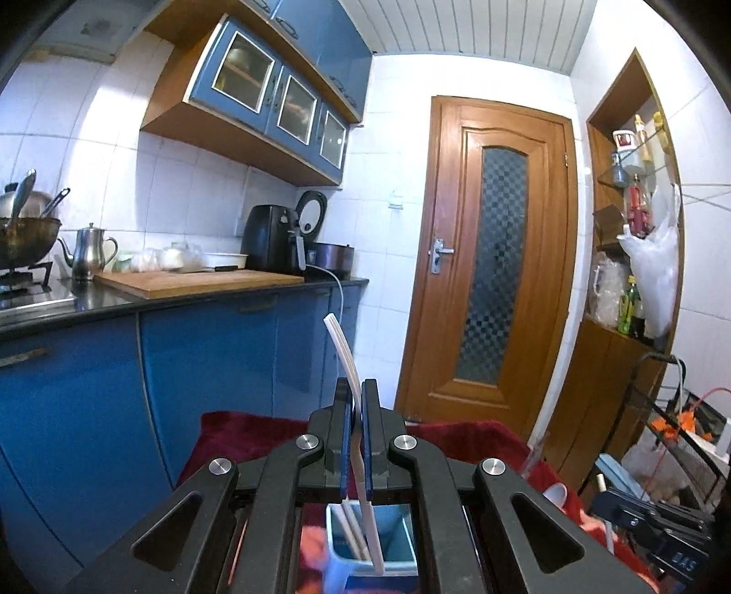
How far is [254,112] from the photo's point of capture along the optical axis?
2.504 ft

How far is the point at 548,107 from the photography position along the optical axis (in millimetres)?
1036

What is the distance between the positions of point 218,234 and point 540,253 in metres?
1.578

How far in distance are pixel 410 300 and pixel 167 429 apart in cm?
127.4

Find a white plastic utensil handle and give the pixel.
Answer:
[341,347]

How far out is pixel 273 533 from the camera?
45 millimetres

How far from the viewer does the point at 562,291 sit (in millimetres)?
1196

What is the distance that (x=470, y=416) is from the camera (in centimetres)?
142.7

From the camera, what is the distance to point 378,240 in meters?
1.513

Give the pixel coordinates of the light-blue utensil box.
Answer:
(407,535)

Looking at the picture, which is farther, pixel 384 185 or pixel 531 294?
pixel 384 185

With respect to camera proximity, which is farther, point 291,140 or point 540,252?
point 540,252

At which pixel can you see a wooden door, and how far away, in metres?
(494, 274), 1.319 metres

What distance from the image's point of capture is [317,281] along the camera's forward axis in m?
1.059

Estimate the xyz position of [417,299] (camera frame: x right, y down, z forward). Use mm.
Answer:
(307, -72, 1462)

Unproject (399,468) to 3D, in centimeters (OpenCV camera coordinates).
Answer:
(1.2, 4.6, 7.4)

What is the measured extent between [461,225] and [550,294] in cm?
59.8

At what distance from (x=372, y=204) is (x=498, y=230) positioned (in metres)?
0.699

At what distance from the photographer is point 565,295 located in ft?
3.912

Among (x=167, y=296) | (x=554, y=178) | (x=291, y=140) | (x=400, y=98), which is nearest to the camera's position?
(x=167, y=296)
